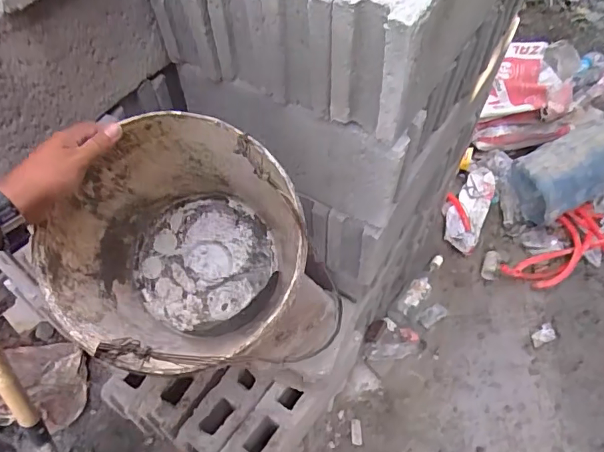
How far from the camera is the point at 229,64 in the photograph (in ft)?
2.347

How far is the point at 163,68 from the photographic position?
76.9cm

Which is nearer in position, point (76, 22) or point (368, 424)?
point (76, 22)

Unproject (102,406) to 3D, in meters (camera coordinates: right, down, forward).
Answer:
(-0.560, 0.506, 1.370)

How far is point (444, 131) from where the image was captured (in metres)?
1.011

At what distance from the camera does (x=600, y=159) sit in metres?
1.460

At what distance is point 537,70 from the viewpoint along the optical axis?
183.5 centimetres

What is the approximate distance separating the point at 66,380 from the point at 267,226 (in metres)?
0.878

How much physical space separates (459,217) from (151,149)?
4.203ft

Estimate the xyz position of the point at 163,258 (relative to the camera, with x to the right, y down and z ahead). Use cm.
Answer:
(-25.0, 5.8, 88.5)

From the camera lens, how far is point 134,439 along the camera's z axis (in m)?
1.358

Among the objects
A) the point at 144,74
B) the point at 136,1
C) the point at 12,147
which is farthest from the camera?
the point at 144,74

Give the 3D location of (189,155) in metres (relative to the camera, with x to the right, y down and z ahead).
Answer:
(-0.162, -0.102, 0.702)

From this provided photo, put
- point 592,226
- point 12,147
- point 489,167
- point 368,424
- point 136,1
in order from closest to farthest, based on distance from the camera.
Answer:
point 12,147 → point 136,1 → point 368,424 → point 592,226 → point 489,167

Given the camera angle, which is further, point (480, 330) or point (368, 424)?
point (480, 330)

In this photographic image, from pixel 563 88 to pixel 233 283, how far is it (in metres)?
1.541

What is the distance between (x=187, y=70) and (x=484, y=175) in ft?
4.212

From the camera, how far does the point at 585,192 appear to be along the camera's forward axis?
1.560 m

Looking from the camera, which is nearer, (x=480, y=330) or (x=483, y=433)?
(x=483, y=433)

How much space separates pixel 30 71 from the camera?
57.4 centimetres

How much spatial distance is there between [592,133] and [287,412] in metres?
1.227

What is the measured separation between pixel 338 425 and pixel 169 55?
104.1cm

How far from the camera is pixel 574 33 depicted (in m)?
2.041
